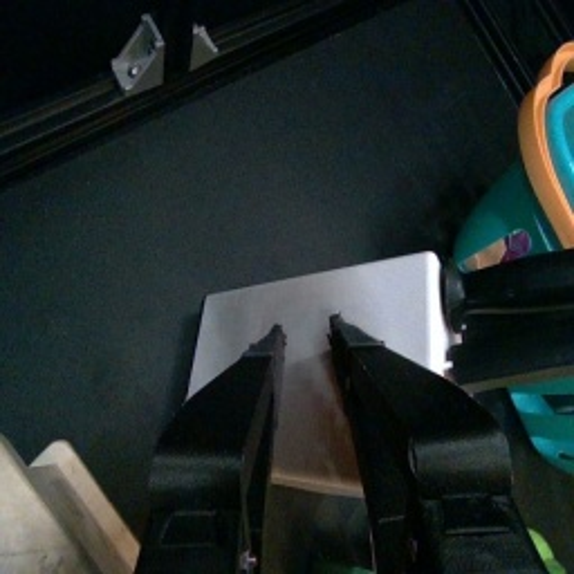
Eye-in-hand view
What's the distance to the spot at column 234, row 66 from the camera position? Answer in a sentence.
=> Seen from the camera, the spot at column 234, row 66 lies at a depth of 251 millimetres.
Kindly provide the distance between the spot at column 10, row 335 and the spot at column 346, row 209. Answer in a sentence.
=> The spot at column 10, row 335 and the spot at column 346, row 209 are 214 millimetres apart.
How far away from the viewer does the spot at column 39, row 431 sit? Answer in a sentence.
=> The z-distance from the camera to the spot at column 39, row 431 is 166 millimetres.
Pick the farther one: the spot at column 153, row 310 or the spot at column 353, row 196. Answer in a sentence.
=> Of the spot at column 153, row 310 and the spot at column 353, row 196, the more distant from the viewpoint is the spot at column 353, row 196.
